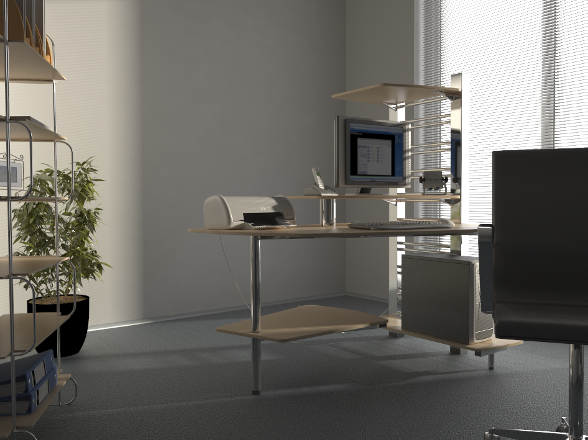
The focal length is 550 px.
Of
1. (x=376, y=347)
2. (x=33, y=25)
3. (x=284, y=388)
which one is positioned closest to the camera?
(x=33, y=25)

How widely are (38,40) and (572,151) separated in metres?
2.02

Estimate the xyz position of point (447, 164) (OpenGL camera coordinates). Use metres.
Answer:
(1.18, 0.43, -4.23)

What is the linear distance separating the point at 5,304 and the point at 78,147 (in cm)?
109

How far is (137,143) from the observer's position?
3.87 metres

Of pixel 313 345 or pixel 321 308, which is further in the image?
pixel 313 345

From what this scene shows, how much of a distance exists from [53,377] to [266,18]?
335cm

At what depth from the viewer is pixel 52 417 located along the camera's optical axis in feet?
7.18

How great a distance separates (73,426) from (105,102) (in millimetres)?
2315

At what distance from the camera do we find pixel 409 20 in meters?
4.43

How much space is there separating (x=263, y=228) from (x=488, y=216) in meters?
2.12

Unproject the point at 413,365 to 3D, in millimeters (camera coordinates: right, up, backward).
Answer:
(623, -761, -2880)

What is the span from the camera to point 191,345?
3.30 meters

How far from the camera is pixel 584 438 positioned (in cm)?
172

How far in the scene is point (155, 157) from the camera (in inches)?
156

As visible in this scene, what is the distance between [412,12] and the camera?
4.40 m

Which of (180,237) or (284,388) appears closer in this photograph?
(284,388)

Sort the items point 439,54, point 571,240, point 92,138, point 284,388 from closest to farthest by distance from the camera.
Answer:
point 571,240 → point 284,388 → point 92,138 → point 439,54

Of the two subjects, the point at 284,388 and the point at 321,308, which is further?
the point at 321,308

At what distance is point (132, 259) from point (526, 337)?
296 centimetres

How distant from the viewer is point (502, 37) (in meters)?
3.88

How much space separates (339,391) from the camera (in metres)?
2.49

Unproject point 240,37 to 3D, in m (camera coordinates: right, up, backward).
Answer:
(-0.43, 1.45, -4.35)
